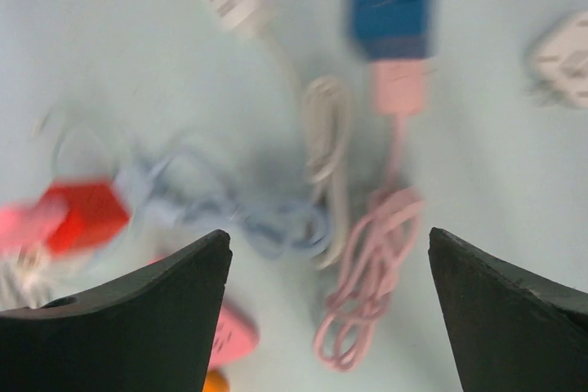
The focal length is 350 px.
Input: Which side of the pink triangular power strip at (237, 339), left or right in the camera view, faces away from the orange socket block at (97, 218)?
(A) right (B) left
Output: (A)
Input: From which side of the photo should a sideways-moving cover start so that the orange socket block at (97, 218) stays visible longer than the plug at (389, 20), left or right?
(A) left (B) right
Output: (B)
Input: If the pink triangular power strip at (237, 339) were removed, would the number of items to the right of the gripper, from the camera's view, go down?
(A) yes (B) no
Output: (B)
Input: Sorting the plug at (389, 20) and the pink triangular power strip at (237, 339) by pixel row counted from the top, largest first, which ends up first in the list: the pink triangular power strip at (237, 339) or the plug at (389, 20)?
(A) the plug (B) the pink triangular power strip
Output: (B)
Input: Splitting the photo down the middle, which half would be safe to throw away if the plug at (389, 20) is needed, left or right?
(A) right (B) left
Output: (B)
